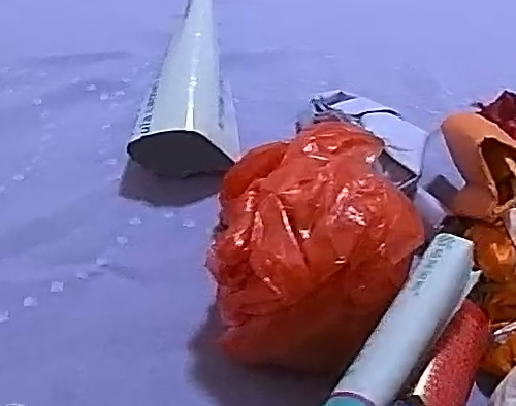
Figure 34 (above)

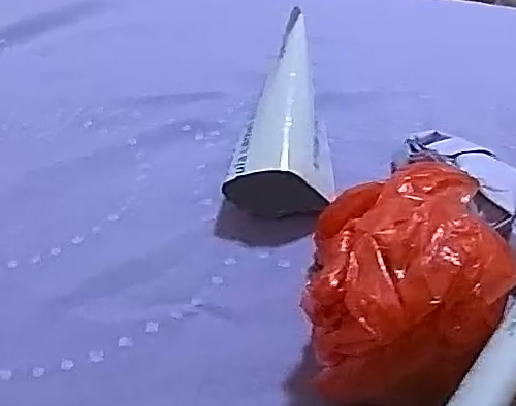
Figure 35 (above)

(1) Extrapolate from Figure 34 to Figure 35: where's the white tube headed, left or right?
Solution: Right
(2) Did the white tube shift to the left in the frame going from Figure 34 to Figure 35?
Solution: No
